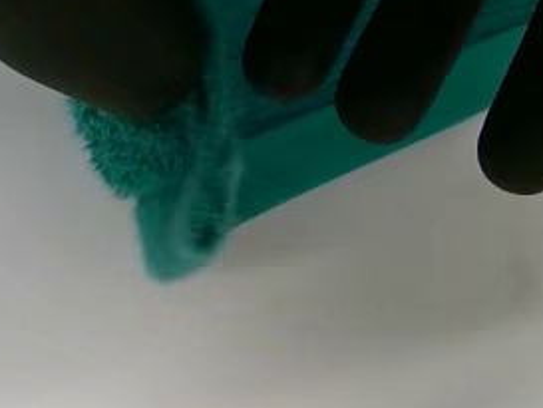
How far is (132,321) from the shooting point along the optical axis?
0.212 metres

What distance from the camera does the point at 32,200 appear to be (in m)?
0.206

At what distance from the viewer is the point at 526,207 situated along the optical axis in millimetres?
226

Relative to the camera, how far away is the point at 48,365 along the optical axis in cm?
20.9

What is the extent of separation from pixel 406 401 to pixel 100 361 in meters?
0.086

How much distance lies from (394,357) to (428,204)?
4.4cm

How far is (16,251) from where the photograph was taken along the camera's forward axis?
0.206 metres

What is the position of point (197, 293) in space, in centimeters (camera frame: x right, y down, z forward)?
(-2.0, 2.4, 21.4)

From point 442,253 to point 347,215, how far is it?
30 mm

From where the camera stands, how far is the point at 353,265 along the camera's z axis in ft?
0.722

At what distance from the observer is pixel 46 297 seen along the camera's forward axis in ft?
0.681

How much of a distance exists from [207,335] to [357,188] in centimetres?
5.7

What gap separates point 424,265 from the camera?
0.223 metres

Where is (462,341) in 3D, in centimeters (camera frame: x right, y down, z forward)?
(5.5, 3.9, 22.6)

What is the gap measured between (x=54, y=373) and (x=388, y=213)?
0.100 metres

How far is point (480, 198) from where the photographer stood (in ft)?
0.733

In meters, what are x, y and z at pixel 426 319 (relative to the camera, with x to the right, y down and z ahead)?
(0.044, 0.032, 0.224)
